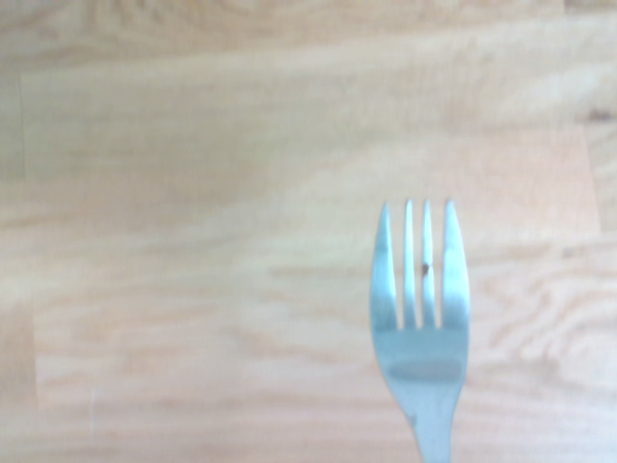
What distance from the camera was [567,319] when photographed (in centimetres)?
24.6

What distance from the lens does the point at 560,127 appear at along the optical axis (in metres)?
0.25

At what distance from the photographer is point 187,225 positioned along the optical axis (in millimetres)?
252

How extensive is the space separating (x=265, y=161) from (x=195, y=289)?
2.48 inches

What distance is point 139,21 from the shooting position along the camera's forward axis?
10.32 inches

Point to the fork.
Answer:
(421, 347)

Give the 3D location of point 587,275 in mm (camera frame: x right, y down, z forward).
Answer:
(117, 21, 248)

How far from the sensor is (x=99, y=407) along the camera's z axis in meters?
0.24

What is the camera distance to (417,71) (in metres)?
0.26

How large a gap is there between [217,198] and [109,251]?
0.05 meters

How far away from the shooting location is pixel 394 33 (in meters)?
0.26

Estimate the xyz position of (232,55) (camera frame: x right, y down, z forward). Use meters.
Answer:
(-0.034, -0.076, 0.260)

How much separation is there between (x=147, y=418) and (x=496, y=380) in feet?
0.48

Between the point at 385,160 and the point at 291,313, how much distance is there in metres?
0.08

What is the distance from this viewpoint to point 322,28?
0.855 feet
